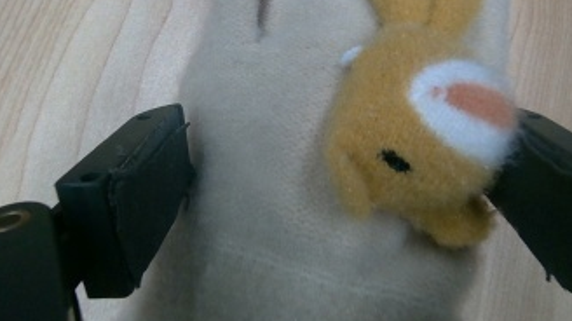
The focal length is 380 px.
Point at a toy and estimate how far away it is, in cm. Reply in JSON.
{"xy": [422, 121], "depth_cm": 6.7}
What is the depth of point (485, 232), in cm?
7.5
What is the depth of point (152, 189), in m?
0.071
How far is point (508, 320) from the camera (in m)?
0.112
